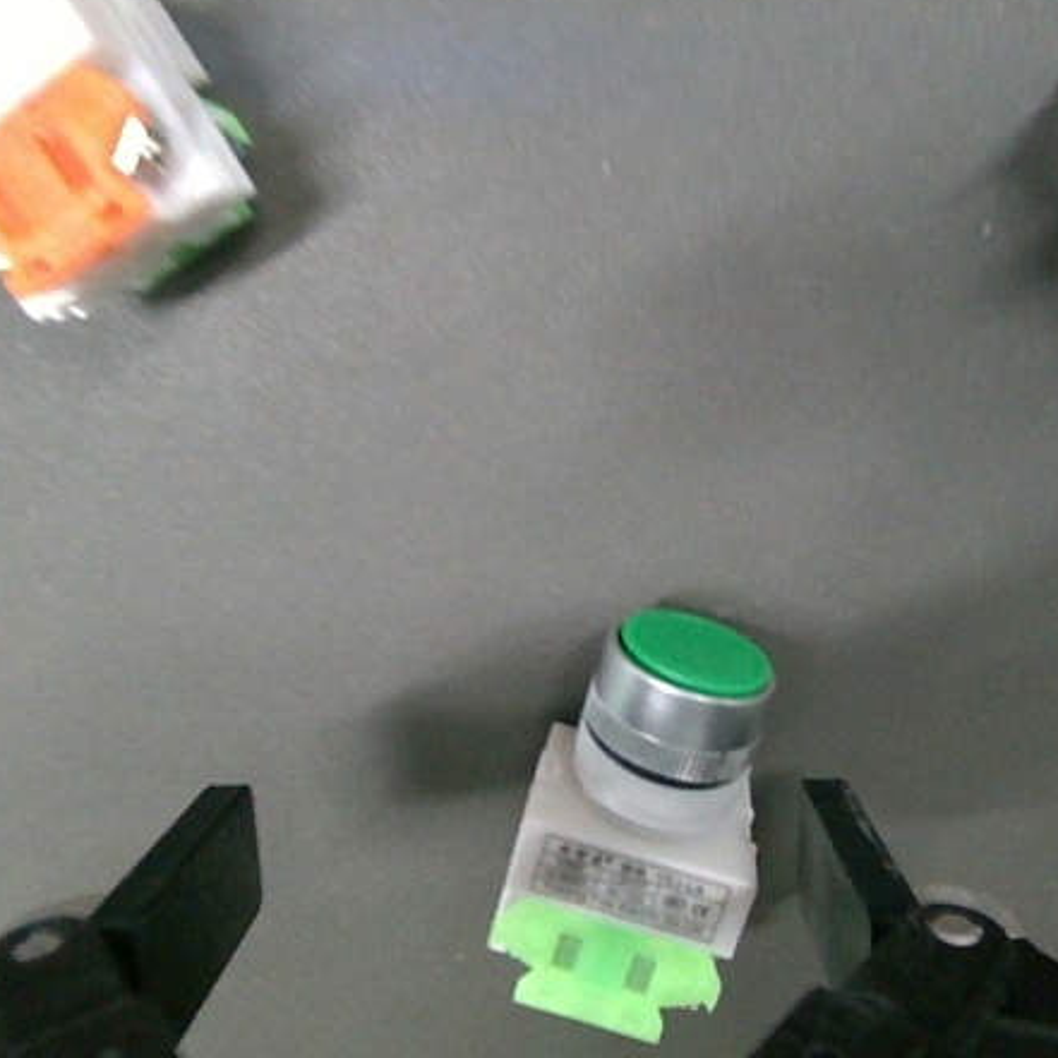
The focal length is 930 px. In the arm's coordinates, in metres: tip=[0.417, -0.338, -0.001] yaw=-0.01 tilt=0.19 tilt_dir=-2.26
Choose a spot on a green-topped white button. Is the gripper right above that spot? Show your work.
Green-topped white button: pixel (644, 828)
Going straight down, the gripper lands at: (532, 843)
Error right in the picture ≈ 0.021 m
Error up in the picture ≈ 0.017 m
Picture right, in the arm's axes = (cos(yaw), sin(yaw)) = (cos(-0.01), sin(-0.01)) = (1.000, -0.010)
Picture up, in the arm's axes = (-sin(yaw), cos(yaw)) = (0.010, 1.000)
Move = error right × picture right + error up × picture up = 0.021 × (1.000, -0.010) + 0.017 × (0.010, 1.000) = (0.021, 0.017) m
New position = tip + move = (0.417, -0.338) + (0.021, 0.017) = (0.438, -0.321) m
Length of the move = √(0.021² + 0.017²) = 0.027 m
Lined up (within 0.02 m)? 0.027 ≥ 0.02, so no
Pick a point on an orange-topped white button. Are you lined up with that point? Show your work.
Orange-topped white button: pixel (44, 135)
Going straight down, the gripper lands at: (532, 843)
Error right in the picture ≈ -0.057 m
Error up in the picture ≈ 0.117 m
Picture right, in the arm's axes = (cos(yaw), sin(yaw)) = (cos(-0.01), sin(-0.01)) = (1.000, -0.010)
Picture up, in the arm's axes = (-sin(yaw), cos(yaw)) = (0.010, 1.000)
Move = error right × picture right + error up × picture up = -0.057 × (1.000, -0.010) + 0.117 × (0.010, 1.000) = (-0.056, 0.118) m
New position = tip + move = (0.417, -0.338) + (-0.056, 0.118) = (0.361, -0.220) m
Length of the move = √((-0.056)² + 0.118²) = 0.131 m
Lined up (within 0.02 m)? 0.131 ≥ 0.02, so no
